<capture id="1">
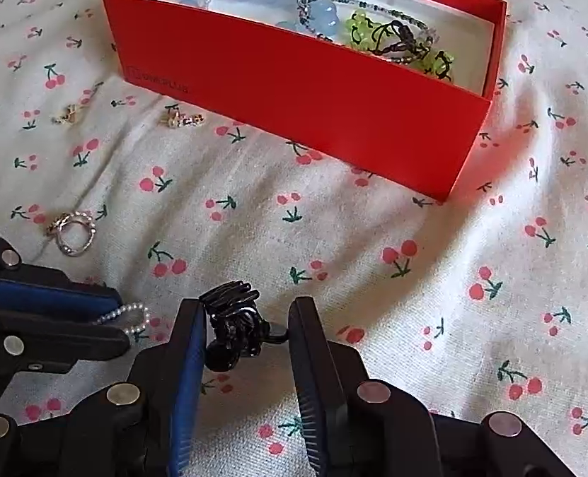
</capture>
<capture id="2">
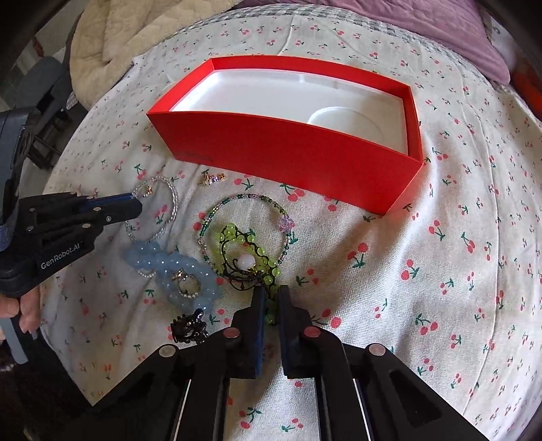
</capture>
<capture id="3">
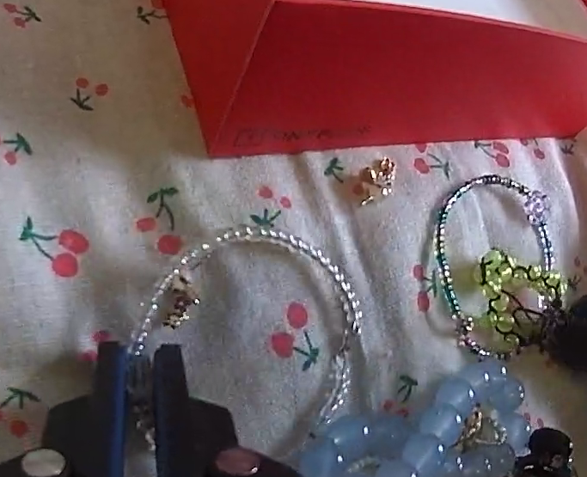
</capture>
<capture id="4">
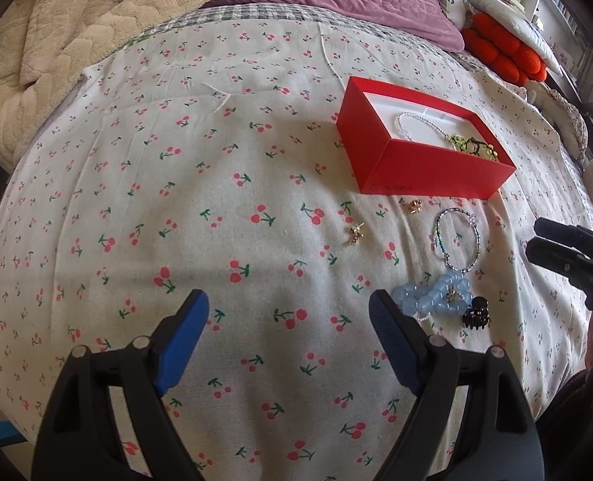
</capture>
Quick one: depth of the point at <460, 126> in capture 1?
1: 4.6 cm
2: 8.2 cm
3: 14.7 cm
3
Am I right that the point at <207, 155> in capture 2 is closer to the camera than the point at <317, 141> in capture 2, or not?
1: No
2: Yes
1
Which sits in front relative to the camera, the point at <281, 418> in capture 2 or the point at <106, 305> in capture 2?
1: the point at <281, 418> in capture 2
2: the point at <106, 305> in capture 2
1
